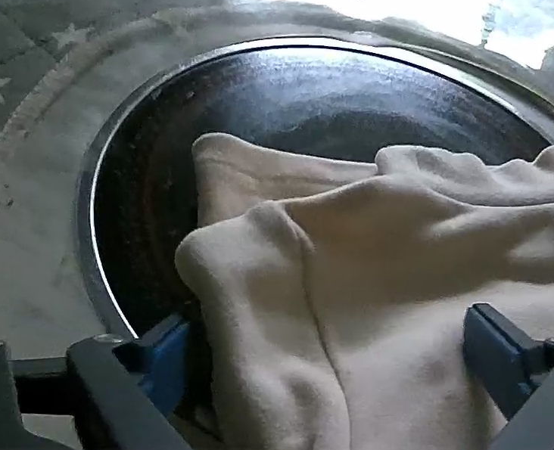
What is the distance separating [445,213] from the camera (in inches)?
7.62

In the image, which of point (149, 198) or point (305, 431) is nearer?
point (305, 431)

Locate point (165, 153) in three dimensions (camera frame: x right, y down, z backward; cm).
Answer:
(-4.5, -2.8, -22.3)

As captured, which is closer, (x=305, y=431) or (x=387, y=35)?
(x=305, y=431)

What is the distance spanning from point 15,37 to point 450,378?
25.8cm

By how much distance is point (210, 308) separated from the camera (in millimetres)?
147

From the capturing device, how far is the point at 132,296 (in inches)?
6.95

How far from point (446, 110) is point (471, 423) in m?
0.189

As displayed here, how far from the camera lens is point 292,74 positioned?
0.280 m

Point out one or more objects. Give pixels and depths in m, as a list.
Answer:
- half-folded cream garment (487,250): 0.191 m

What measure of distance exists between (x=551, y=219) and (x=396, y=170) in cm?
6.6

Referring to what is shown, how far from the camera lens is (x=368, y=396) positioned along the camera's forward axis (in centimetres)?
14.1

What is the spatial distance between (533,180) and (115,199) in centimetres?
17.1

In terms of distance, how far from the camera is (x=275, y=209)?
0.168 meters

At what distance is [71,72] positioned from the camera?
0.246 metres

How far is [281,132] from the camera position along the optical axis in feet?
0.807

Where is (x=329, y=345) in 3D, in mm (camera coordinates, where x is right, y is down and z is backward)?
(14, 34, -156)

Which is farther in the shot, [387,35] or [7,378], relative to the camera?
[387,35]
